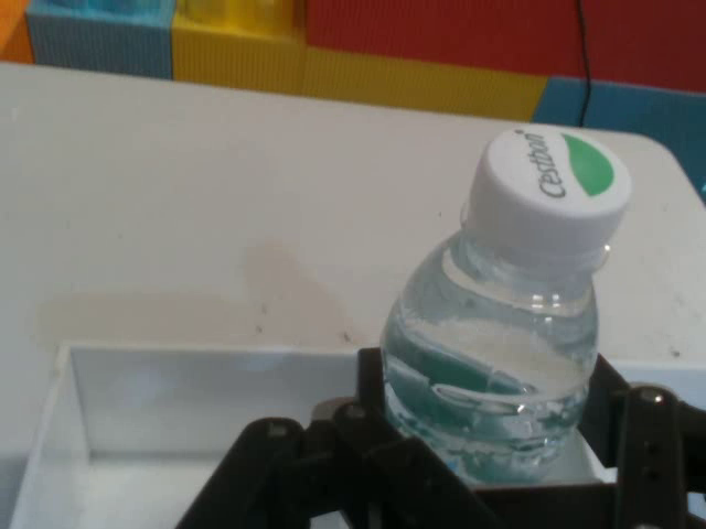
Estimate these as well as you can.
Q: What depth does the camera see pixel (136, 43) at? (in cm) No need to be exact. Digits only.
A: 75
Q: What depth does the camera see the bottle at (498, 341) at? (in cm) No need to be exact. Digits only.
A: 15
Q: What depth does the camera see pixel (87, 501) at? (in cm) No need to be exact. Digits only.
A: 28
